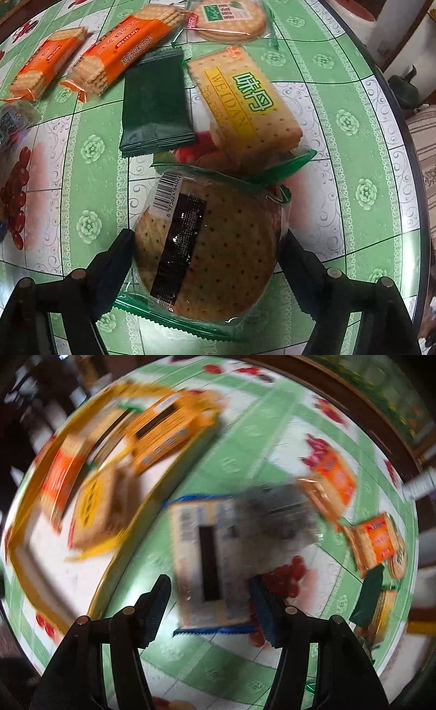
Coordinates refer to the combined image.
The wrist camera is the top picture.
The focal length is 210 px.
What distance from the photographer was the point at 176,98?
0.133m

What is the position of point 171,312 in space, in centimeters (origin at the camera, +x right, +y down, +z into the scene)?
(-2.2, 6.7, 8.6)

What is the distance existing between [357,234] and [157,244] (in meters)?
0.126

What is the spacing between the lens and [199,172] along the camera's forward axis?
3.92 inches

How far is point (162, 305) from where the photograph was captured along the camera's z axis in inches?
3.40

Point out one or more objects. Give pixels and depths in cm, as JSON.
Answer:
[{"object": "yellow WEIDA pack", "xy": [245, 104], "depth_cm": 11.7}]

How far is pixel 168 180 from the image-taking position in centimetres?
9.3

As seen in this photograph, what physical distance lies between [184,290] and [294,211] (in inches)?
3.00

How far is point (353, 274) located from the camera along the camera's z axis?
0.353 ft

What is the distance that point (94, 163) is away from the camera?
12.7 cm

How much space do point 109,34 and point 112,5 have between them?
127mm

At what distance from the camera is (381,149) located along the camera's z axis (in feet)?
0.416

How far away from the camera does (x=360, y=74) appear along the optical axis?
0.138 meters

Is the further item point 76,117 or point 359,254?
point 76,117

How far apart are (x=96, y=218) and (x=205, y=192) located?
80 mm

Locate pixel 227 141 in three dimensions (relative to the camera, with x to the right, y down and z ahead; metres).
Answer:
(0.005, -0.020, 0.113)

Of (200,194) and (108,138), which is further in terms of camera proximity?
(108,138)

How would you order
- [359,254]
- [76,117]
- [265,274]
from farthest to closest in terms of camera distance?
[76,117] → [359,254] → [265,274]
